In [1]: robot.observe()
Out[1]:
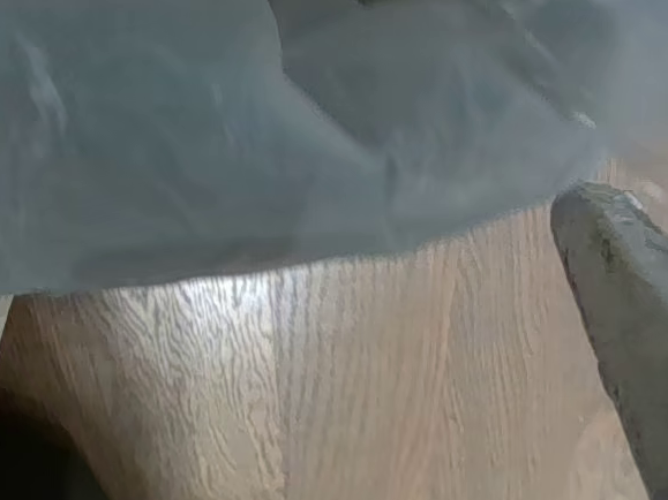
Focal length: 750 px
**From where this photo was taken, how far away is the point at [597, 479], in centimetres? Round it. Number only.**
72

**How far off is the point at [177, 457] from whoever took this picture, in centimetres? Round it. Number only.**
58

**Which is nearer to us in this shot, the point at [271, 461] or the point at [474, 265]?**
point at [474, 265]

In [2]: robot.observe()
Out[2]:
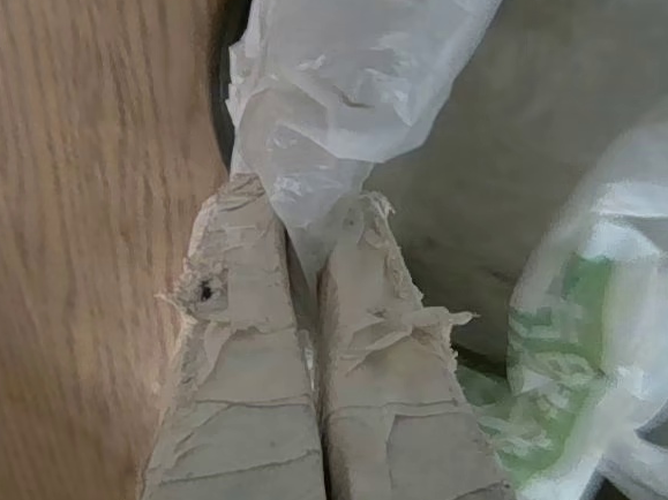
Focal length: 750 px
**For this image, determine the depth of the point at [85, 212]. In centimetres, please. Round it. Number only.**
41

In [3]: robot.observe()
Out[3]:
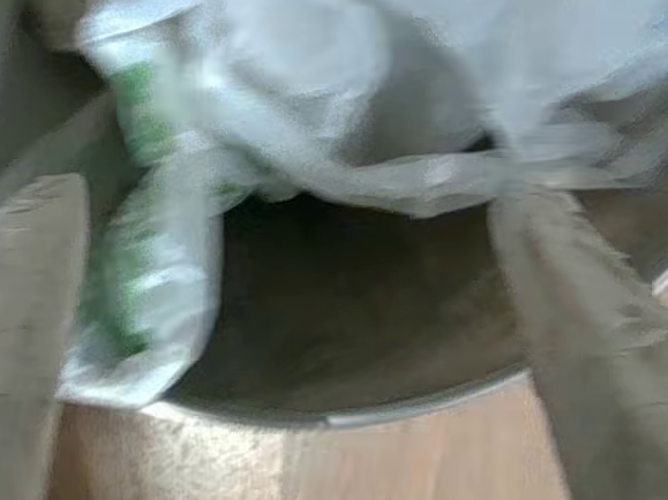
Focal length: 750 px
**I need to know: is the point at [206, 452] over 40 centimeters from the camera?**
yes

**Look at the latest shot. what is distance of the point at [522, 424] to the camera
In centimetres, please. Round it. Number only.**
62

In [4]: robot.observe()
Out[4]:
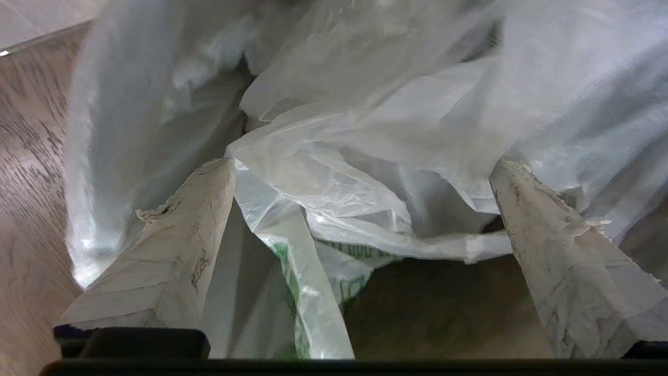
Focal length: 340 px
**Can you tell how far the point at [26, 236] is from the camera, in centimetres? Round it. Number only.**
44

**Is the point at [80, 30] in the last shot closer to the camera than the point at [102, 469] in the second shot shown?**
yes

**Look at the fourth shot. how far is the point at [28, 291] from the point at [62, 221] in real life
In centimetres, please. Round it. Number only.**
14

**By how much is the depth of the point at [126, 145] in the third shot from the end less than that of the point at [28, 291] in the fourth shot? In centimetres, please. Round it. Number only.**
8

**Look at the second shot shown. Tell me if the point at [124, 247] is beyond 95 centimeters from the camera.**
no

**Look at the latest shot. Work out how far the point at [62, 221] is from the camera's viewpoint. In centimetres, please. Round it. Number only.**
43

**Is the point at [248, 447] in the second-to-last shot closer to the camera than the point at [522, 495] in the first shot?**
yes

